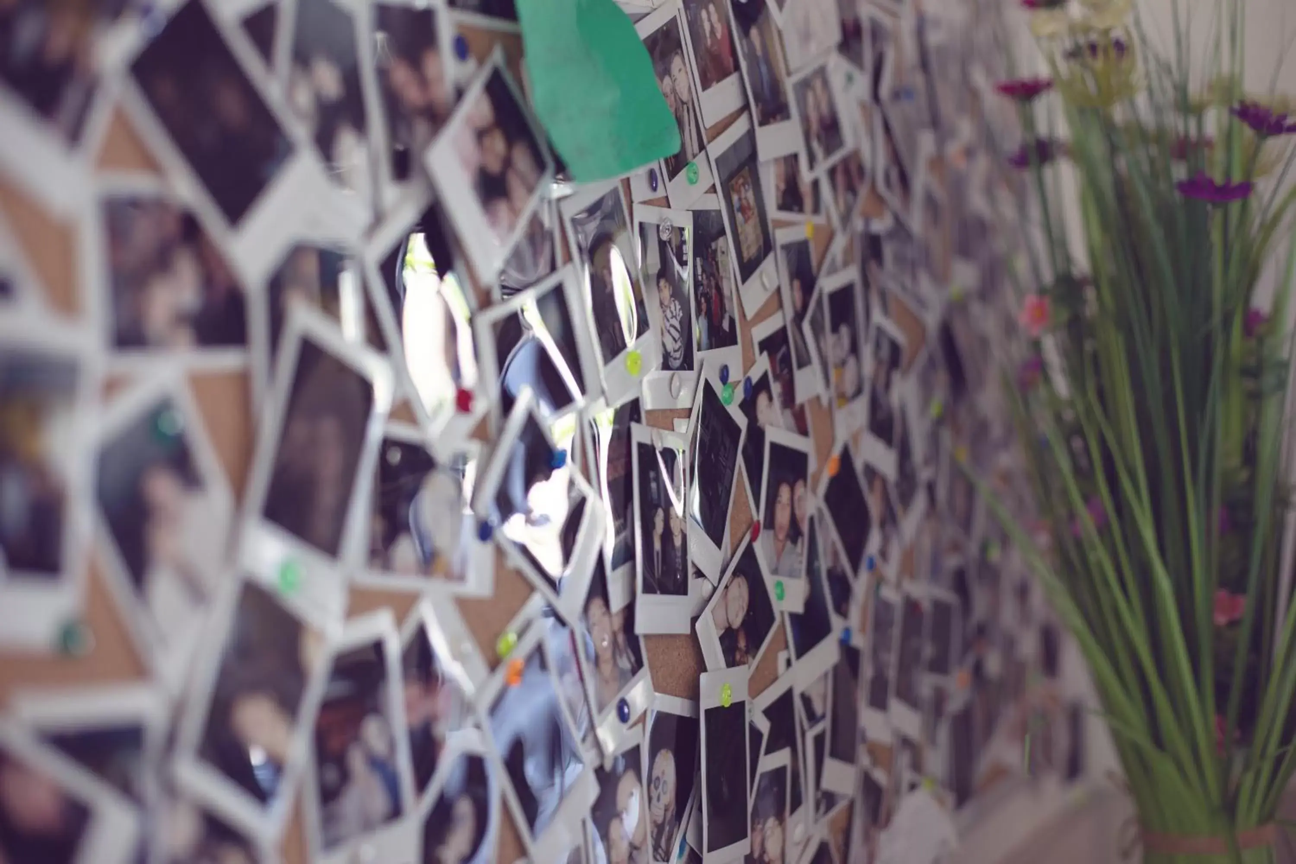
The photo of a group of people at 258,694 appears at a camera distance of 46.8 centimetres.
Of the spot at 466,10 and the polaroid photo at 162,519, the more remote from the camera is the spot at 466,10.
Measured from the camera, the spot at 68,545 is 42.3 centimetres away.
